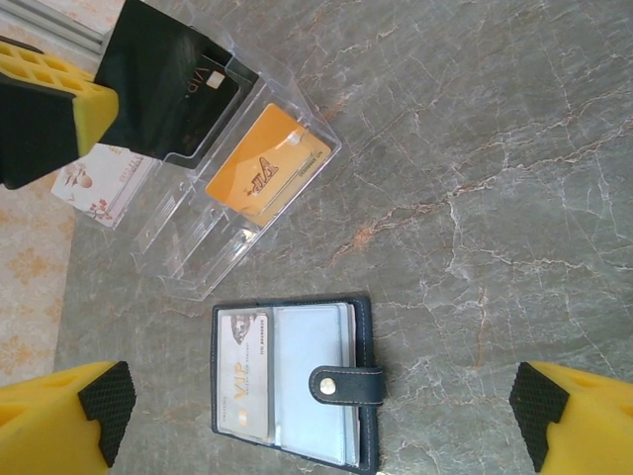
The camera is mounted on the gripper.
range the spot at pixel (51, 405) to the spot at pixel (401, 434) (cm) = 19.6
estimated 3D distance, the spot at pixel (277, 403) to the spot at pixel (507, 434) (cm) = 15.2
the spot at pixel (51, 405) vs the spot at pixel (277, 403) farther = spot at pixel (277, 403)
